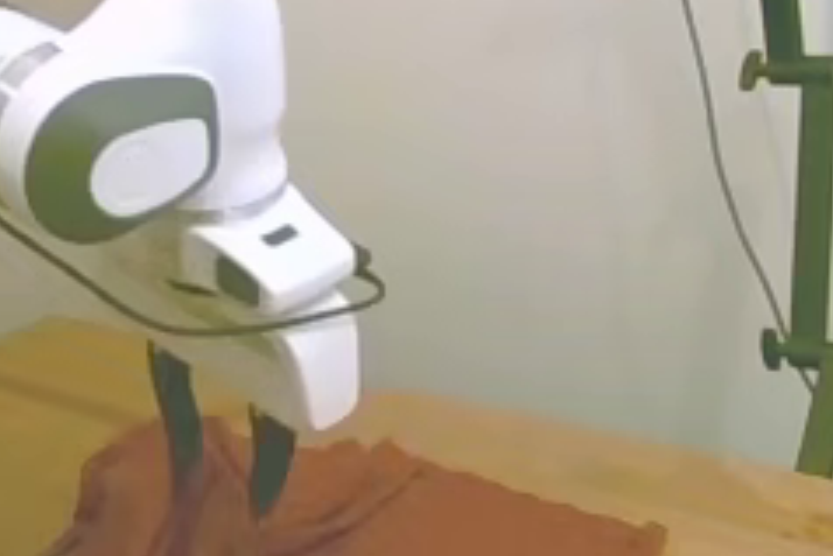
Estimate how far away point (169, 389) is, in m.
0.86
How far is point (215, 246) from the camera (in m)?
0.72
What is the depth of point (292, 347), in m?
0.72
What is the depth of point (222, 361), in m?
0.79
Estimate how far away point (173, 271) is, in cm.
74.9
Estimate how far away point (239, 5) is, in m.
0.69
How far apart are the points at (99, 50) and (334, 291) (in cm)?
18.9
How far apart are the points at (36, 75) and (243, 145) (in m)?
0.12
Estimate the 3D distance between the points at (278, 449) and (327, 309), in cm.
11.9
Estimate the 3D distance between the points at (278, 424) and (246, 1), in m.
0.25
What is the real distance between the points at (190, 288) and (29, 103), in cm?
17.2
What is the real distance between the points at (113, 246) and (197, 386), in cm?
10.8
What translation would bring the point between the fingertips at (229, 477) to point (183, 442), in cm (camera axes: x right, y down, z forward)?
-2.9, -2.0, 1.2
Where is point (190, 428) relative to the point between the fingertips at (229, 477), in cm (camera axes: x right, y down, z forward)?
-2.5, -2.8, 1.2
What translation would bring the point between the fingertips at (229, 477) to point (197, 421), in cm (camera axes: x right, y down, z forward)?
-2.0, -3.2, 1.5
